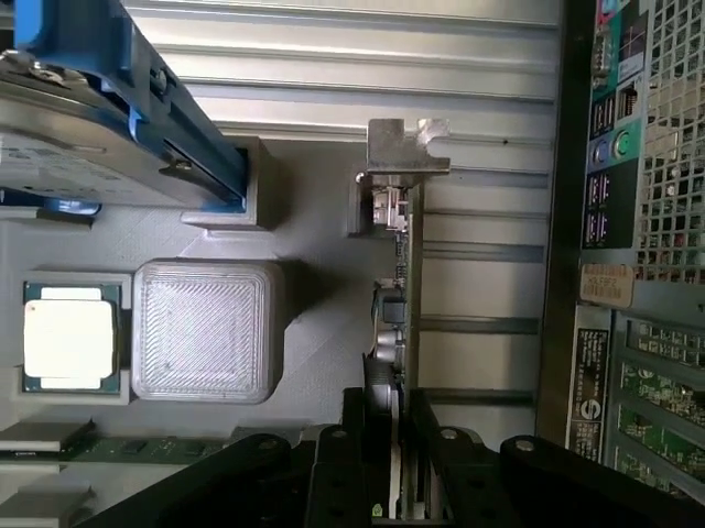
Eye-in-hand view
**Question:** Measure the straight-line distance from the grey plastic tray at (320,219) to the surface at (551,354). [centimeters]
**Answer:** Roughly 13.4 cm.

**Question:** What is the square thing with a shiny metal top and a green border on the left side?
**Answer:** It's a computer processor chip.

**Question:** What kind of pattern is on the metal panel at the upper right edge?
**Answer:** It has a mesh pattern of many small holes.

**Question:** the depth at the grey plastic tray at (320,219)? [centimeters]
**Answer:** Roughly 22.1 cm.

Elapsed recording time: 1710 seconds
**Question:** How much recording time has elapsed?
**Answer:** 1710 seconds

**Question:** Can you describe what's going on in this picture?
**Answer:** A black gripper reaches in from the bottom edge and holds a thin circuit card with a metal bracket upright over a grey work area. Around it are computer parts, including a processor, a small stick-like circuit board and a metal unit with blue plastic parts. On the right is what looks like the back of a computer, with colorful ports and metal mesh.

**Question:** Check: the surface at (600,301) nearer than 10 cm to camera?
**Answer:** nope

**Question:** Say the depth of the surface at (650,334). [centimeters]
**Answer:** I'd say 19.1 cm.

